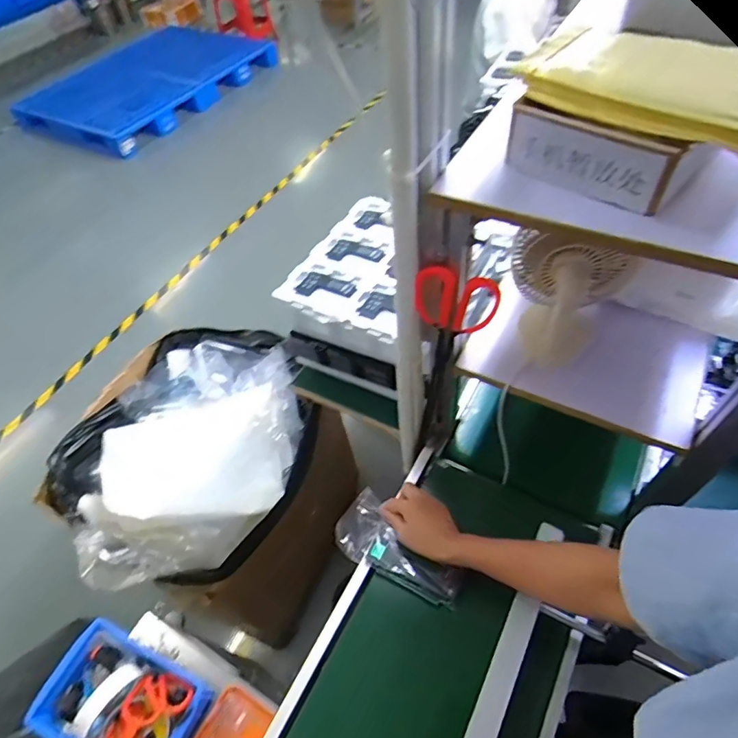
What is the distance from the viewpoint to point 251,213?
8.232 feet

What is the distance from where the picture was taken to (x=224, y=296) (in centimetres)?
244.7

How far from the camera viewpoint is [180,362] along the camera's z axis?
4.034ft

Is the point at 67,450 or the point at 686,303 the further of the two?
the point at 67,450

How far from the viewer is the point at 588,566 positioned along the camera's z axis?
1.604 feet

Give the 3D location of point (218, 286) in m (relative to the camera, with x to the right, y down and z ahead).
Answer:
(-0.734, -0.402, 2.385)

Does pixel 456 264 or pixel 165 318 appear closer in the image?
pixel 456 264

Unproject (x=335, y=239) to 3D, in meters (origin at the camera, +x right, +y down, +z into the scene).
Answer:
(-0.064, -0.245, 0.920)

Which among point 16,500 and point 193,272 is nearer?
point 16,500

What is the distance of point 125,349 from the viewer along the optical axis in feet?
6.82

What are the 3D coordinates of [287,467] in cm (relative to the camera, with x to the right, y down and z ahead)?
(-17.5, 21.3, 104.9)

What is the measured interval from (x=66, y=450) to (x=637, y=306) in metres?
1.17

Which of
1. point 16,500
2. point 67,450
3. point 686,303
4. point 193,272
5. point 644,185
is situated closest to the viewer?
point 644,185

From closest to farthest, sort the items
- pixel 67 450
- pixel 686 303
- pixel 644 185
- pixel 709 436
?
pixel 644 185 → pixel 709 436 → pixel 686 303 → pixel 67 450

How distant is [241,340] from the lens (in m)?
1.24

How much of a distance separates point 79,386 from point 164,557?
131.2cm

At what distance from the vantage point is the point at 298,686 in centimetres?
62.9

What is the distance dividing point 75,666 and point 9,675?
0.79m

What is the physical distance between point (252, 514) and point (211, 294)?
1.64 metres

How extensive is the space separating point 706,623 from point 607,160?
372 mm

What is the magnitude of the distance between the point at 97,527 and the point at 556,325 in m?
0.95

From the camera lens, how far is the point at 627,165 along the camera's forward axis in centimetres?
41.1

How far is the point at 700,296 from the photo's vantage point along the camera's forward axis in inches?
23.82
